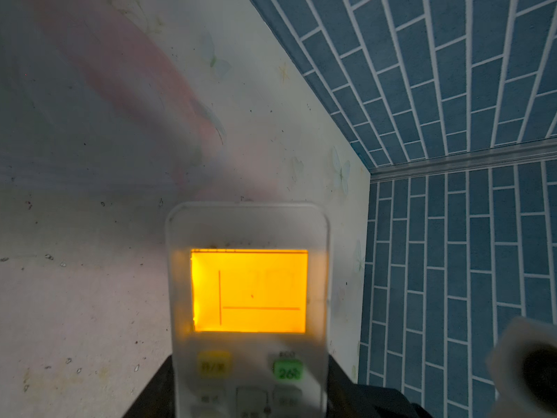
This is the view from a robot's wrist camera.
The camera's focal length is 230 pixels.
distant one of the spot at pixel (38, 147), the spot at pixel (142, 108): the spot at pixel (142, 108)
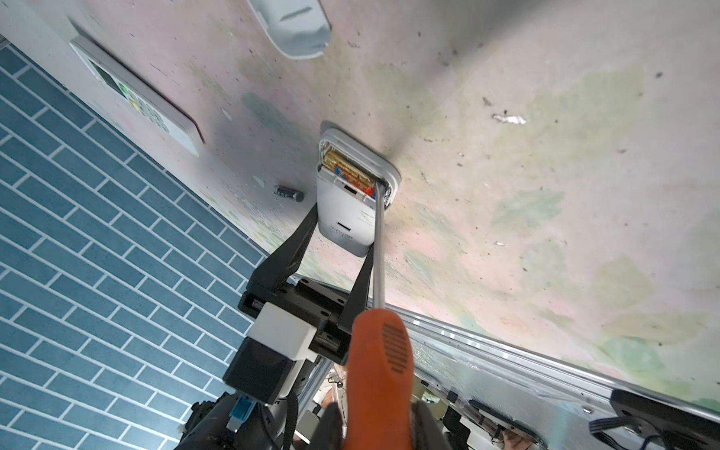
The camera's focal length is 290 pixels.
distant one of the spot at pixel (230, 150), the spot at pixel (82, 414): the spot at pixel (82, 414)
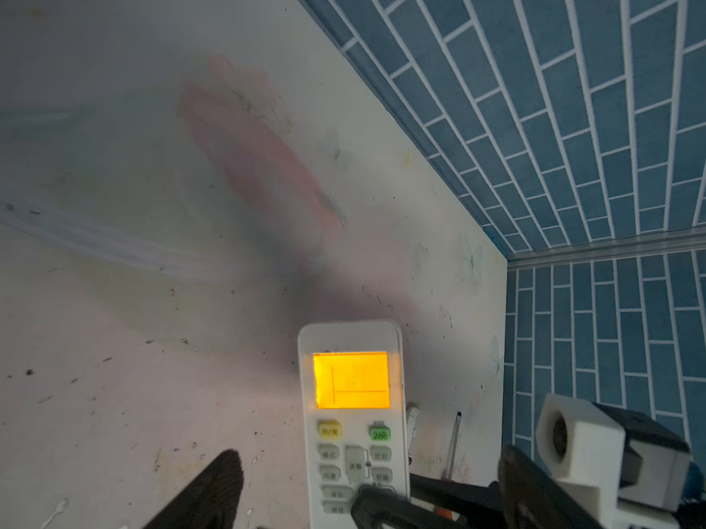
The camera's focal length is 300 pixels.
distant one of the spot at pixel (376, 61), the spot at pixel (170, 456): the spot at pixel (376, 61)
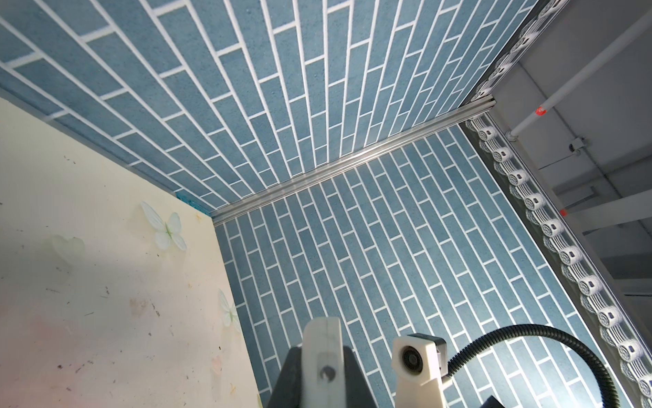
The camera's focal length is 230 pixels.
distant one of the spot at pixel (330, 94), the spot at pixel (76, 200): the spot at pixel (330, 94)
